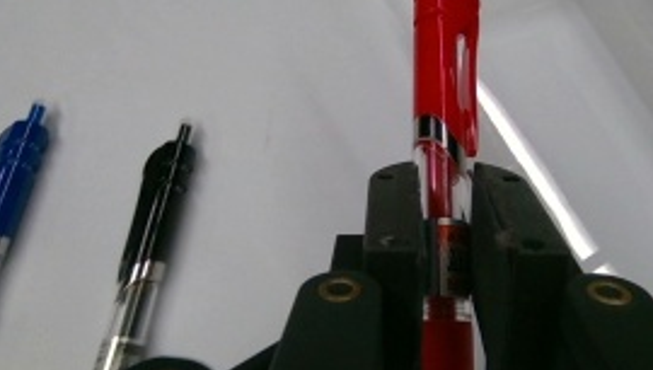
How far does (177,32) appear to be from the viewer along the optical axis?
0.739ft

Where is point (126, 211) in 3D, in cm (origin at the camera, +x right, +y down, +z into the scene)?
(-6.9, 0.9, 19.3)

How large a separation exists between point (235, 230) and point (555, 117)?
124 millimetres

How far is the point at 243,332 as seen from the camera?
0.171m

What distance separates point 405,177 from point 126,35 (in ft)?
0.575

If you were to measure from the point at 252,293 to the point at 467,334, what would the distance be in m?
0.102

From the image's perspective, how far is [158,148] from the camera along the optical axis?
193 millimetres

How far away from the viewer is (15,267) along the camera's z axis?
189mm

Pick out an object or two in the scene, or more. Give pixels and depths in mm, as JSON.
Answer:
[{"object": "red pen", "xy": [446, 59], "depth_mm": 109}]

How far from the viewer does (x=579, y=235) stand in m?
0.170

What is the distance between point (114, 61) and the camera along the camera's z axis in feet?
0.730

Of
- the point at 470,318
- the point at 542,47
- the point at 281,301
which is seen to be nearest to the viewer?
the point at 470,318

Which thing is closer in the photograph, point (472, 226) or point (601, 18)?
point (472, 226)

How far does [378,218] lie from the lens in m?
0.082

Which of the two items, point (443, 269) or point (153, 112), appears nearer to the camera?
point (443, 269)

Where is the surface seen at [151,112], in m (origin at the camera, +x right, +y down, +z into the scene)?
(-0.066, -0.028, 0.210)

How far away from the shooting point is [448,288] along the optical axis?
8.7 cm

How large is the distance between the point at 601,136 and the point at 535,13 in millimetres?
62
